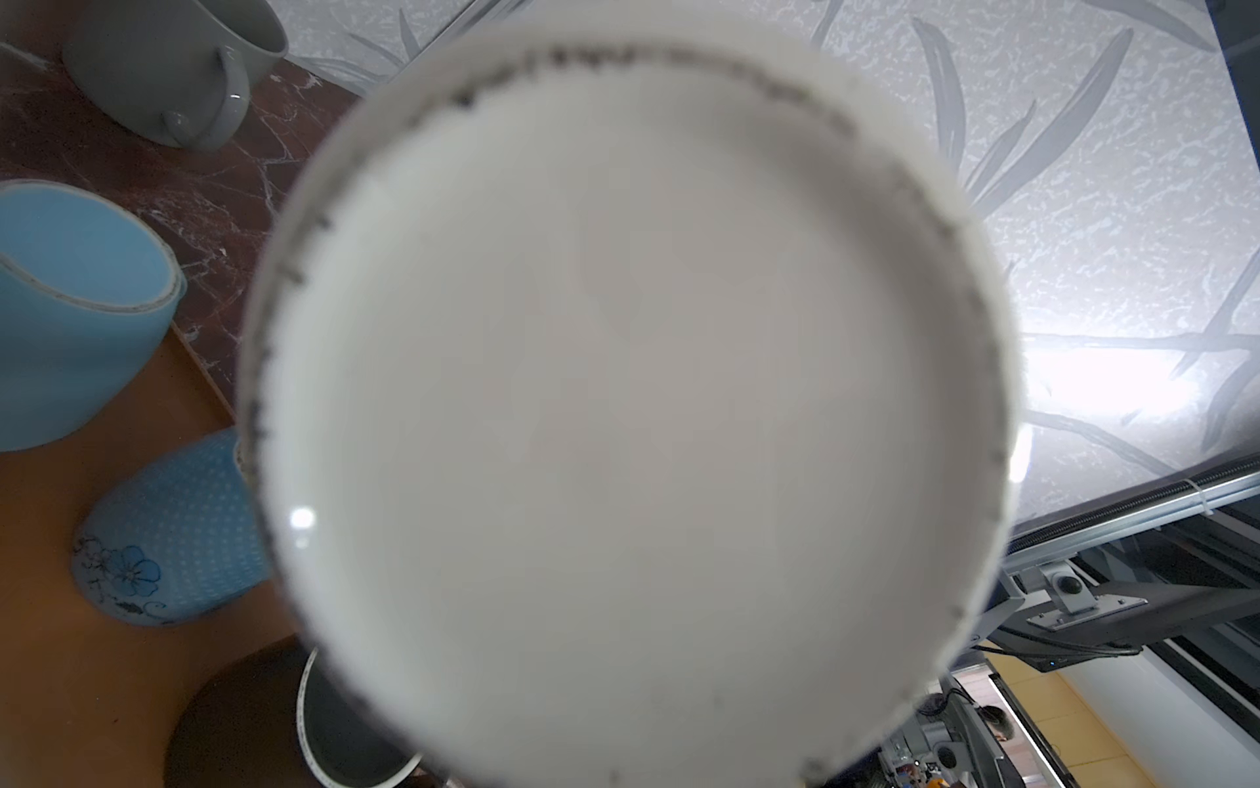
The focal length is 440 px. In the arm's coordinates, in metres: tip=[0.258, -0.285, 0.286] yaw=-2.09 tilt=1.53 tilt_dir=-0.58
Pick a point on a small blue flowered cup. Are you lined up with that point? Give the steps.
Small blue flowered cup: pixel (168, 548)
Where the gripper would land if lowered vertically: (623, 648)
Error right in the picture ≈ -0.054 m
Error up in the picture ≈ 0.086 m
Picture right, in the arm's axes = (cos(yaw), sin(yaw)) = (cos(-2.09), sin(-2.09)) = (-0.496, -0.868)
Picture up, in the arm's axes = (-sin(yaw), cos(yaw)) = (0.868, -0.496)
Move = error right × picture right + error up × picture up = -0.054 × (-0.496, -0.868) + 0.086 × (0.868, -0.496) = (0.101, 0.004) m
Target = tip + move = (0.258, -0.285) + (0.101, 0.004) = (0.359, -0.281) m
Distance to move = √(0.101² + 0.004²) = 0.101 m
Lined up (within 0.02 m)? 0.101 ≥ 0.02, so no
